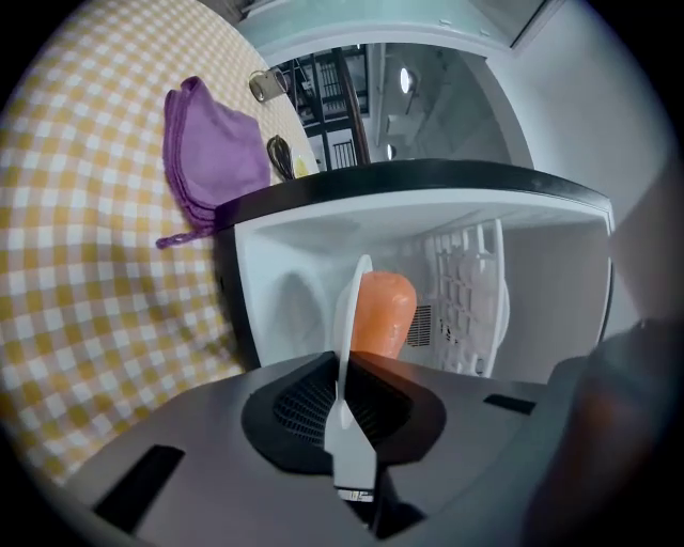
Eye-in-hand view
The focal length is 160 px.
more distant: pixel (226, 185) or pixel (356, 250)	Pixel (356, 250).
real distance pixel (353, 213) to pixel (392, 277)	52 mm.
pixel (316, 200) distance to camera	91 mm.
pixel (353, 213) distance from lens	94 mm.
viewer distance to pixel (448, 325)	210 mm.
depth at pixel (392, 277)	112 mm.
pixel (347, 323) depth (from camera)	98 mm.
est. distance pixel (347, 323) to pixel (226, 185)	151 mm.
